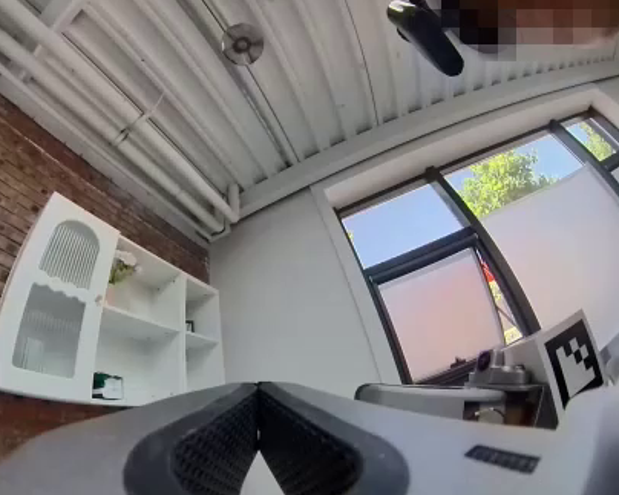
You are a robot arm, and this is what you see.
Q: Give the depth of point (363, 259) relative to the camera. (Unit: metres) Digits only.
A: 1.85
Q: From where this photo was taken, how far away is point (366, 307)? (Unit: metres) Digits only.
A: 1.34
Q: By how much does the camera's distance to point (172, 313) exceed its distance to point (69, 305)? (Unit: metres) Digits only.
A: 0.51
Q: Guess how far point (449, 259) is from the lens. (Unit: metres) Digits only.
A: 1.66
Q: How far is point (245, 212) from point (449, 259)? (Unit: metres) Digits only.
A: 1.67
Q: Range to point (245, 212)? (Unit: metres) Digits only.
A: 1.95
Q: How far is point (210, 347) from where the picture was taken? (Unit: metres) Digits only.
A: 1.13
